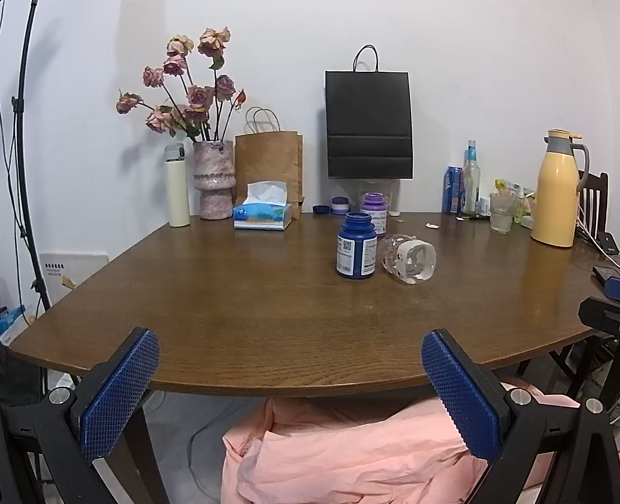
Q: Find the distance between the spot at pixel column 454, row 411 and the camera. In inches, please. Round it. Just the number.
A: 3
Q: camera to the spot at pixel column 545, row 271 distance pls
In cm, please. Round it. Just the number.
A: 51
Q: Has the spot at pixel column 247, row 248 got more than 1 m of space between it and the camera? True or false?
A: False
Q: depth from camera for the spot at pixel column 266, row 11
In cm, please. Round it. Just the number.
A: 80
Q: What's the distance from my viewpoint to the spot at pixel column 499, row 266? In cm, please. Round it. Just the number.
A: 54
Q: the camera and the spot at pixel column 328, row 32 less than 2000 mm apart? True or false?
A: True
